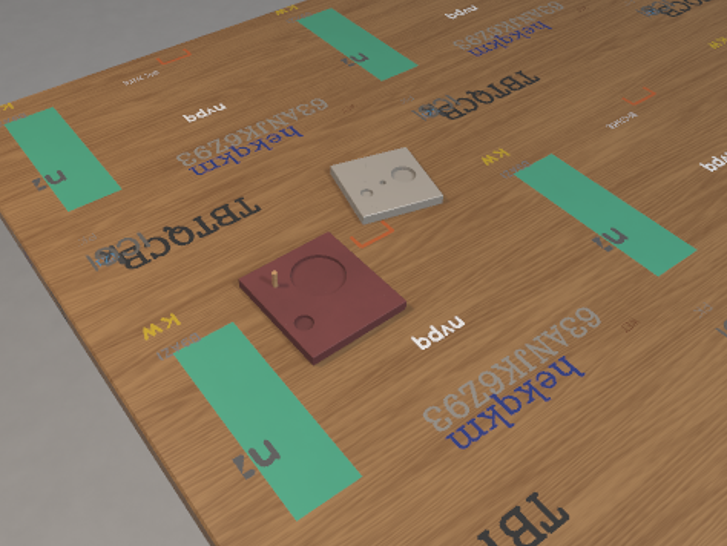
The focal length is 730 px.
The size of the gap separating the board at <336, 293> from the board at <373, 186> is 3.7 cm.
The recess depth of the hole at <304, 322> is 0.3 cm.
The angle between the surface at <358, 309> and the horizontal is 0 degrees.
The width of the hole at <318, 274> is 4.8 cm.
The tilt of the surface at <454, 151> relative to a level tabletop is 0 degrees.
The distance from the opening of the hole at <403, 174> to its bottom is 0.4 cm.
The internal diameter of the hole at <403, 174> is 2.5 cm.
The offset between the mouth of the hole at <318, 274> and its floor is 0.4 cm.
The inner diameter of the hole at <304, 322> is 1.6 cm.
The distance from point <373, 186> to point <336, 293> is 14.4 cm.
